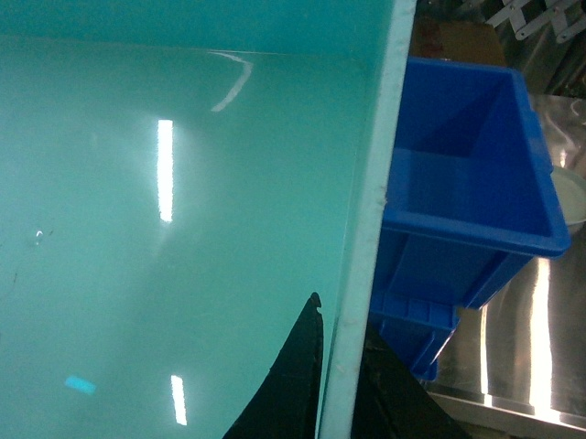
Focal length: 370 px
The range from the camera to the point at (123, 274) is 166 mm.
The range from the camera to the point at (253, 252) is 158 mm.
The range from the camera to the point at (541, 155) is 464 mm.
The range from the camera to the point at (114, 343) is 159 mm.
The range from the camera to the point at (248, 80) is 174 mm.
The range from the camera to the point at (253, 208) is 163 mm.
